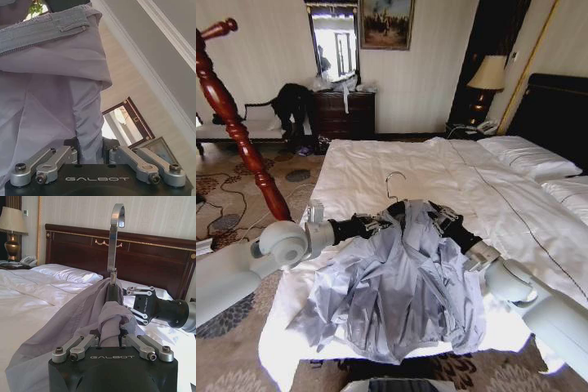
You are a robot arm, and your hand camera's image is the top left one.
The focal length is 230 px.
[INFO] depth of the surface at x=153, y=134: 3.65 metres
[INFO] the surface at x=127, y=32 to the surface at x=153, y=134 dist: 1.87 metres
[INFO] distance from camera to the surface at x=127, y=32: 4.22 metres
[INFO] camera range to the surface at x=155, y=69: 3.94 metres
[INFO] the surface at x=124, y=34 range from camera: 4.34 metres
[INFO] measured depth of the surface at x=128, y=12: 3.82 metres
